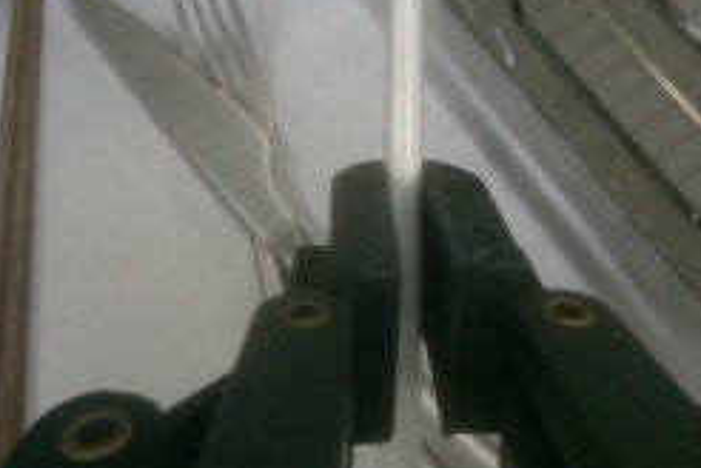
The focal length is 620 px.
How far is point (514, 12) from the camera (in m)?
0.176
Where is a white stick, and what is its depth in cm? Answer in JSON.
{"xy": [403, 138], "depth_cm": 8.6}
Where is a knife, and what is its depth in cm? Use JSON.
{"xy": [223, 144], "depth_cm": 19.1}
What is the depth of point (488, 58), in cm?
20.8
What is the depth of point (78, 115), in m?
0.208
